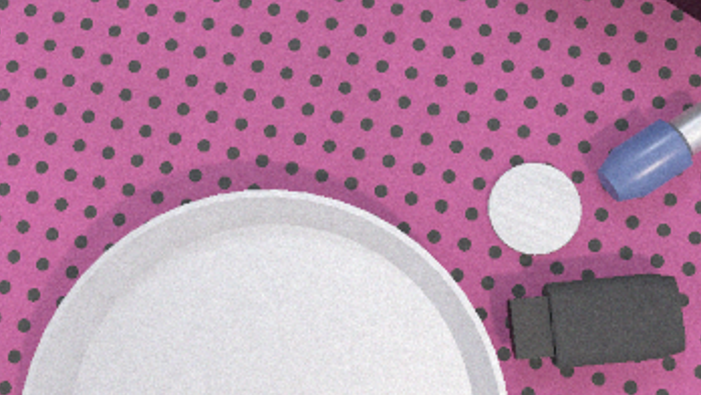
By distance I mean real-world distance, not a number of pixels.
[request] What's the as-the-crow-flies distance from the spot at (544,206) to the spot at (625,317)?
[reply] Around 38 mm
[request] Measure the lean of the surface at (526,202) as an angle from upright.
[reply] Around 90 deg
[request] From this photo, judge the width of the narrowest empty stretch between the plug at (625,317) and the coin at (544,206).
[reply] Around 8 mm
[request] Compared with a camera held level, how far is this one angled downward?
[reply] Around 84 deg
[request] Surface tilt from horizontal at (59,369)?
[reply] Around 66 deg
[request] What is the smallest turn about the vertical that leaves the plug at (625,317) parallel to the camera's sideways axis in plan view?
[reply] Around 5 deg
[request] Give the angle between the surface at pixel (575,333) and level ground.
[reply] Around 0 deg
